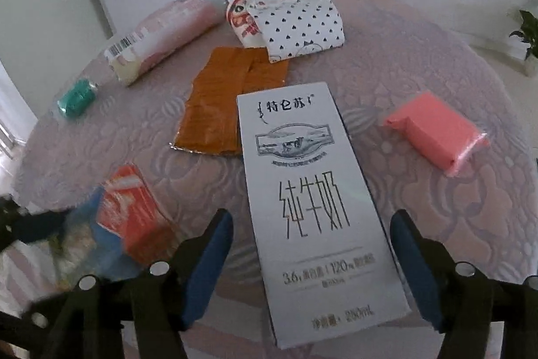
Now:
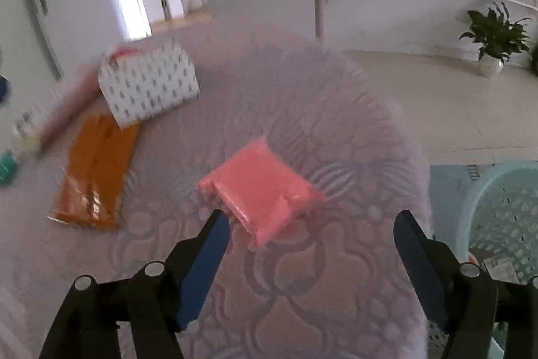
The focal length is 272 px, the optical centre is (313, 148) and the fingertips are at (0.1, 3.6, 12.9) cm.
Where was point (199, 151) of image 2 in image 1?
[363, 94]
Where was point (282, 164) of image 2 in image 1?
[455, 113]
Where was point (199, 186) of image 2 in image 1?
[387, 122]
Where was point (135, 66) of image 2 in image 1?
[289, 6]
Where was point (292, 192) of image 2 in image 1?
[472, 134]
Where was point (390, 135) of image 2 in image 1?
[508, 106]
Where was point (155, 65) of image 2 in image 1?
[309, 9]
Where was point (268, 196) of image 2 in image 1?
[456, 134]
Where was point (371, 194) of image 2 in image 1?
[506, 148]
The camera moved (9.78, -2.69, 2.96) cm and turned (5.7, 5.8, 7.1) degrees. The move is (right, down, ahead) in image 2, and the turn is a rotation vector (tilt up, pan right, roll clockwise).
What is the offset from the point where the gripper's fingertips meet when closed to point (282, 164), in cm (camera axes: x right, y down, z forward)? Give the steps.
Same point in image 1: (455, 113)
Lens distortion: too large to triangulate
Depth ≈ 15.5 cm
Right of the camera = (x - centre x) · depth / focal length = (282 - 313) · 15.5 / 272 = -1.8 cm
Down from the camera = (y - centre y) · depth / focal length = (164 - 148) · 15.5 / 272 = 0.9 cm
Offset = (right, down, depth) - fingertips = (-1.8, 0.9, 15.5) - (0.1, 3.6, 12.9) = (-1.9, -2.7, 2.6) cm
Between the fingers? no
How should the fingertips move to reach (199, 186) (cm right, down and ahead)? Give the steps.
Same point in image 1: (387, 122)
Lens distortion: small
Corrected for the turn = (387, 122) rotated by (-5.7, -5.8, -7.1) degrees = (356, 142)
Shift in x = 356 - 199 = 157 px
Pixels from centre = 356 - 313 = 43 px
Depth = (focal length · move right - pixels from centre · move ahead) / shift = (272 · 9.78 - 43 · 2.96) / 157 = (2660.16 - 127.28) / 157 = 2532.88 / 157 = 16.1 cm
Right of the camera ≈ -7.3 cm
Down from the camera ≈ 2.5 cm
Offset = (right, down, depth) - fingertips = (-7.3, 2.5, 16.1) - (0.1, 3.6, 12.9) = (-7.4, -1.1, 3.2) cm
Between the fingers? no
